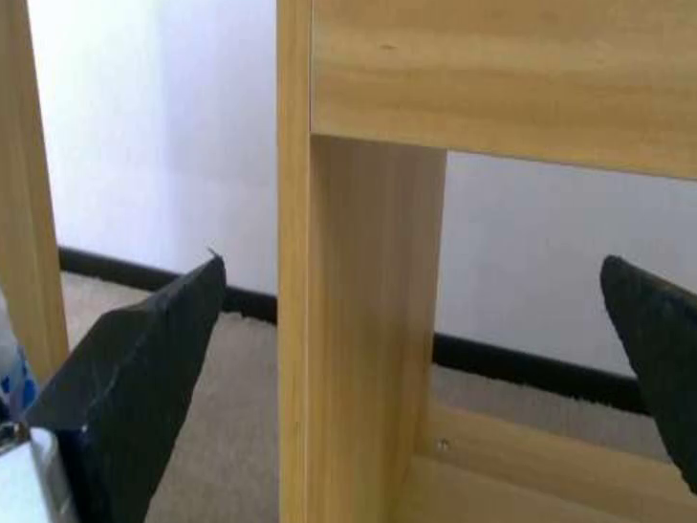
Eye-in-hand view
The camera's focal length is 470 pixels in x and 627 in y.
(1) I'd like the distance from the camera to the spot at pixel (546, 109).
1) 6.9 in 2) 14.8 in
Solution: 1)
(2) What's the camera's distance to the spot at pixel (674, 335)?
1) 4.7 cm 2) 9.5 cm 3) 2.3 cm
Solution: 2)
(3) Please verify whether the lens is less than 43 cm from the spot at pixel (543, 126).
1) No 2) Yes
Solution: 2)
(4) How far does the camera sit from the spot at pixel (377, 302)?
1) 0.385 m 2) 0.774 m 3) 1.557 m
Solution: 1)
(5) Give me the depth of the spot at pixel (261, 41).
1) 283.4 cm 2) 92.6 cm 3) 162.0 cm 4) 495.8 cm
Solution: 2)
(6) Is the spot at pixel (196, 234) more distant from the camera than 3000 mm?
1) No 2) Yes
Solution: 1)
